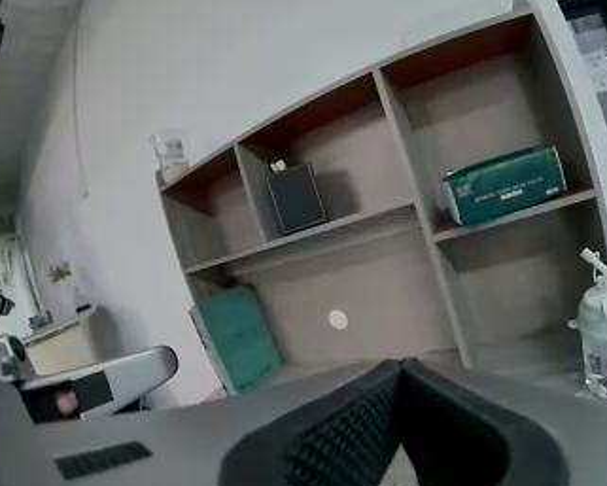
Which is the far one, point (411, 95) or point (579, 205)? Point (411, 95) is further away.
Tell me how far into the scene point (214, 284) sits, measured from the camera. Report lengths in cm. About 79.9 centimeters.
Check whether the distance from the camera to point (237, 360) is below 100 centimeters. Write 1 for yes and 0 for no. 1
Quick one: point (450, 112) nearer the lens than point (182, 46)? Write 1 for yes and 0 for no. 1
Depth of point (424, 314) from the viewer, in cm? I'd estimate 54.7 centimeters.
